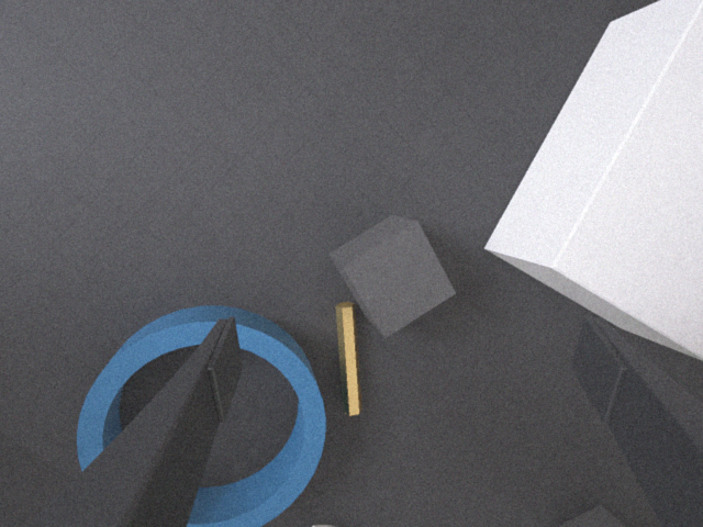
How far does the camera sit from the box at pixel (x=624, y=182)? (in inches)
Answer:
6.8 inches or so.
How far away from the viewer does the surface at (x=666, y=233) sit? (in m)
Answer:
Depth: 0.181 metres.
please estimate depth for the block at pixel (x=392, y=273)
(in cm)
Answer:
I'd say 18.2 centimetres.
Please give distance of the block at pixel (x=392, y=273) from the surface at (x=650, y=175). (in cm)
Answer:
I get 10.1 centimetres.
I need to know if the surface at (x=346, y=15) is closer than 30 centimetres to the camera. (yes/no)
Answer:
yes
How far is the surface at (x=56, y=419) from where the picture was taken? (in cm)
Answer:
Somewhere near 19.7 centimetres.
